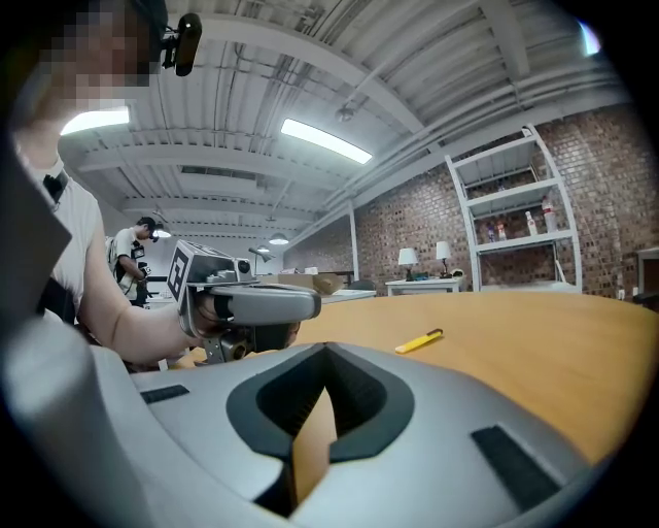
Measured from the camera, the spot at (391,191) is 2.53 meters away.
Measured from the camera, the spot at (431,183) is 1.93 meters away.
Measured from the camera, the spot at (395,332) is 0.29 meters away.
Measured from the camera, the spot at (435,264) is 1.97 meters away.
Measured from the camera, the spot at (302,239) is 5.20 meters away.
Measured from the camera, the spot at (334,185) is 2.90 meters away.
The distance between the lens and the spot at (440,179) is 1.81 meters.
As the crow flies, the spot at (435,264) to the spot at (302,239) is 4.12 meters.
